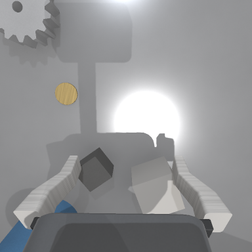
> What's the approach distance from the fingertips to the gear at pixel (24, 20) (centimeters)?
5 cm
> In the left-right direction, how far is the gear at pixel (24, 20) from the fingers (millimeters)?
79 mm to the left
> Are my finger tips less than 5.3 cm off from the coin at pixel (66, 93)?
No
